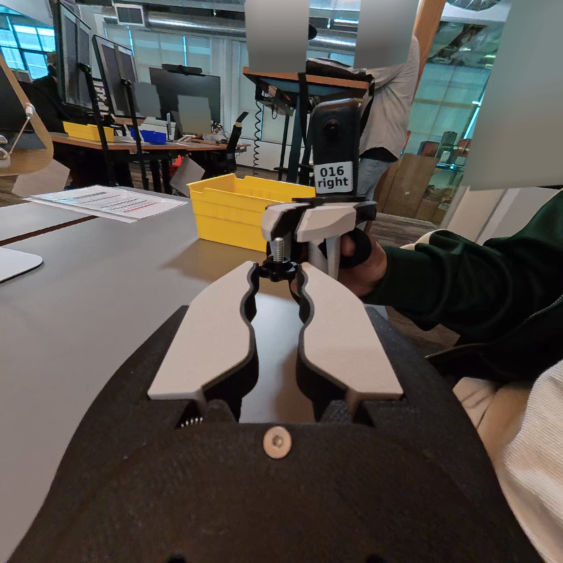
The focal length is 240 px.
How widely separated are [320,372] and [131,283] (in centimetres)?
33.0

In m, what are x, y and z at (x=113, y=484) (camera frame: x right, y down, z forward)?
(-0.031, 0.038, 0.044)

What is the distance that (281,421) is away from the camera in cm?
18.8

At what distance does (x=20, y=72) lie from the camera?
2687 millimetres

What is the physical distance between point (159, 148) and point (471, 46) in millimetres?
5003

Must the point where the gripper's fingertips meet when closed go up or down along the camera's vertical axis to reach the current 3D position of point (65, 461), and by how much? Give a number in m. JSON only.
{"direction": "down", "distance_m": 0.048}

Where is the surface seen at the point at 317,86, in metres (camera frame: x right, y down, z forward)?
(0.217, -1.173, 1.425)

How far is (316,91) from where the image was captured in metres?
1.449

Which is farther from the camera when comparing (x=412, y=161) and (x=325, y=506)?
(x=412, y=161)

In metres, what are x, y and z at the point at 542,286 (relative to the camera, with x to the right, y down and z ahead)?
(0.281, 0.006, 0.255)

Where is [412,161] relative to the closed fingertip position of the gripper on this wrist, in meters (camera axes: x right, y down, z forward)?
(2.068, -1.882, 3.577)

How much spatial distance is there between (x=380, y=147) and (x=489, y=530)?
2.166m

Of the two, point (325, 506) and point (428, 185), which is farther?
point (428, 185)

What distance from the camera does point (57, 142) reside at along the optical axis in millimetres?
1959

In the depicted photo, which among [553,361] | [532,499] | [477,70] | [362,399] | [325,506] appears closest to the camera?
[325,506]

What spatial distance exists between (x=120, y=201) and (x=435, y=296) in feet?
2.353

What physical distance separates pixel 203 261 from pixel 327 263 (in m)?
0.270

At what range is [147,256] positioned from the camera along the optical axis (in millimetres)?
385

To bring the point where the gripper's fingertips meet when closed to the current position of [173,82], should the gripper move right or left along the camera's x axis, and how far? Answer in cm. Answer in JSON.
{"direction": "left", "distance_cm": 224.2}

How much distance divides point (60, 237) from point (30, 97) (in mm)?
2844

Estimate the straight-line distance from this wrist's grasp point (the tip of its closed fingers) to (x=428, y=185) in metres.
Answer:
4.726

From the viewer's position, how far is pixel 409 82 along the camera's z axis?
1.592 meters

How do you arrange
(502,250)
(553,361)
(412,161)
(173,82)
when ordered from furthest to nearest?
1. (173,82)
2. (412,161)
3. (502,250)
4. (553,361)

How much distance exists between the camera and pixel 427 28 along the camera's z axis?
1934 millimetres

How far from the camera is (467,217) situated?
3.039m

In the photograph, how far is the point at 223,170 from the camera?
12.119 ft

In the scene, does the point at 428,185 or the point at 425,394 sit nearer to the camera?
the point at 425,394
